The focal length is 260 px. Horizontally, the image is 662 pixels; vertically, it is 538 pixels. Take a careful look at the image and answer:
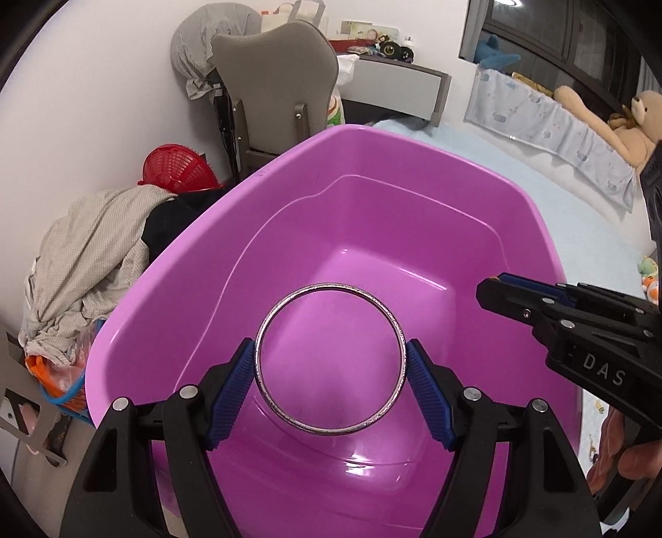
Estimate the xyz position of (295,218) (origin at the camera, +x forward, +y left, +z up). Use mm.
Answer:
(236, 34, 56)

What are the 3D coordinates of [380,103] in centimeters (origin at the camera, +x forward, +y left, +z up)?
(77.5, -18.4, 64.9)

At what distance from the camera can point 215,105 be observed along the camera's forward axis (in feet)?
2.604

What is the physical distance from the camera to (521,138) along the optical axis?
842mm

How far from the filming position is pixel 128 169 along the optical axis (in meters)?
0.721

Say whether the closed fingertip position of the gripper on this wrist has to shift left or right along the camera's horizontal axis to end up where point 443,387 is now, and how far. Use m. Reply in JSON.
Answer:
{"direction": "right", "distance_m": 0.041}

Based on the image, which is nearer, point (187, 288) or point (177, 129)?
point (187, 288)

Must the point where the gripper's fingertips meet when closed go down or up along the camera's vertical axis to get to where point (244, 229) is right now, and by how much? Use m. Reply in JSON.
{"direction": "up", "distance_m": 0.068}

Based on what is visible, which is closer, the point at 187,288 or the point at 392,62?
the point at 187,288

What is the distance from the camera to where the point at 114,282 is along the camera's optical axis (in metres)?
0.528

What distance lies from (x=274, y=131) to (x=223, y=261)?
76.6 cm

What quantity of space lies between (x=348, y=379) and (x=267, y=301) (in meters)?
0.124

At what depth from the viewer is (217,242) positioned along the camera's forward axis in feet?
0.481

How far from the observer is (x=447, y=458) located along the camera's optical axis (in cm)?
16.9

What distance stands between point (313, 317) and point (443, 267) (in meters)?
0.199

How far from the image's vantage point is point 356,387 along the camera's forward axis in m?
0.260

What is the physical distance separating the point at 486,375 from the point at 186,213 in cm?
69.1

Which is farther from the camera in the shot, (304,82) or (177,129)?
(177,129)

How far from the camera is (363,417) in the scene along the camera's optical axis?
0.239 m

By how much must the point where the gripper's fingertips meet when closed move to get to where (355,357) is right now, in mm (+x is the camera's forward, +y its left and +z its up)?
(151, -28, -58)

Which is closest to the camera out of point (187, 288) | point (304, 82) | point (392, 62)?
point (187, 288)

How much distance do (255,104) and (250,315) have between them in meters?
0.784

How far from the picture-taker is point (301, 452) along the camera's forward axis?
0.212 m

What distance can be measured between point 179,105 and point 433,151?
1.140 metres

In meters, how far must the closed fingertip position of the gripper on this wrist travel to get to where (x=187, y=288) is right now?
0.088

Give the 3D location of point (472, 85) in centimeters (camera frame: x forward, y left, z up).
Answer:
(80.8, -67.9, 91.9)

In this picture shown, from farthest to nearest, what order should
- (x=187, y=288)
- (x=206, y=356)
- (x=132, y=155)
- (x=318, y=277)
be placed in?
(x=132, y=155)
(x=318, y=277)
(x=206, y=356)
(x=187, y=288)
